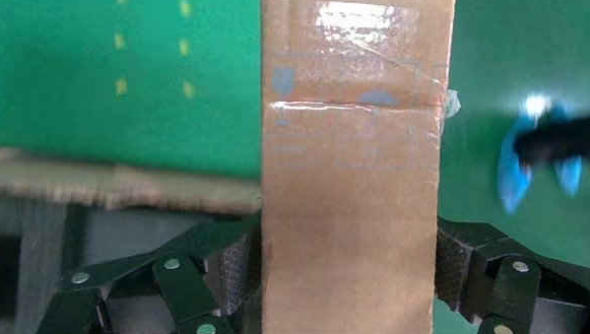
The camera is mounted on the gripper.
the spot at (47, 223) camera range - 487 millimetres.
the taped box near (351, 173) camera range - 124 millimetres.
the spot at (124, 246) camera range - 541 millimetres.
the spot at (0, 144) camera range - 502 millimetres.
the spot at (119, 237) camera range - 539 millimetres.
